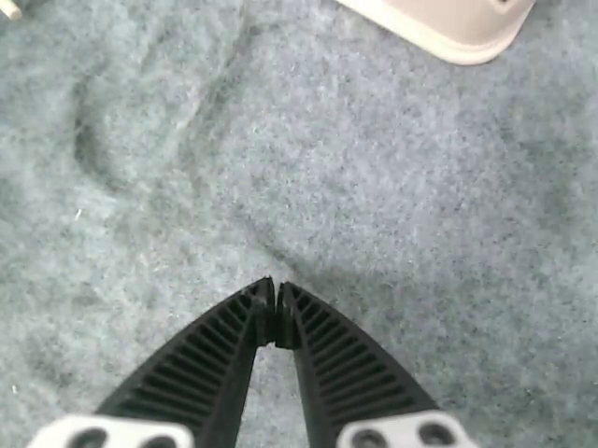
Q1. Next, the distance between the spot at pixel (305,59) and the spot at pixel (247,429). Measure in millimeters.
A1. 124 millimeters

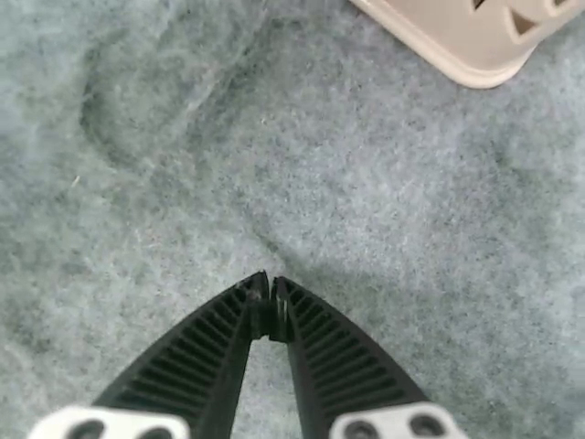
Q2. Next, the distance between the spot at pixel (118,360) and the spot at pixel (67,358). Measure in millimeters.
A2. 16 millimeters

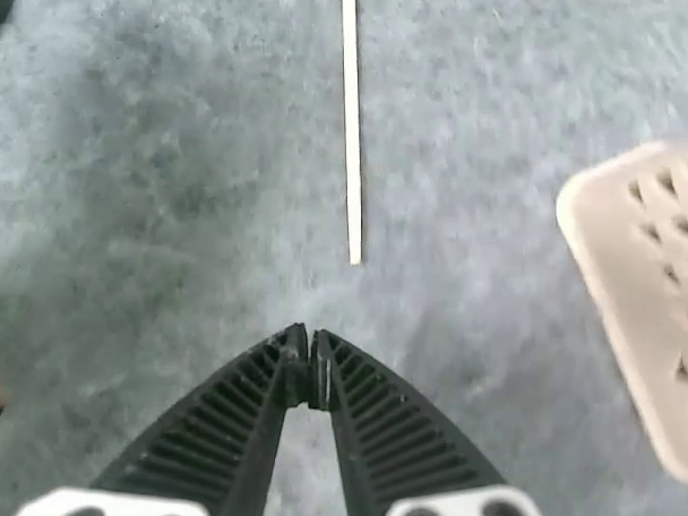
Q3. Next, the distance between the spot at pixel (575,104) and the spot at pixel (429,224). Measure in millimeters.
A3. 93 millimeters

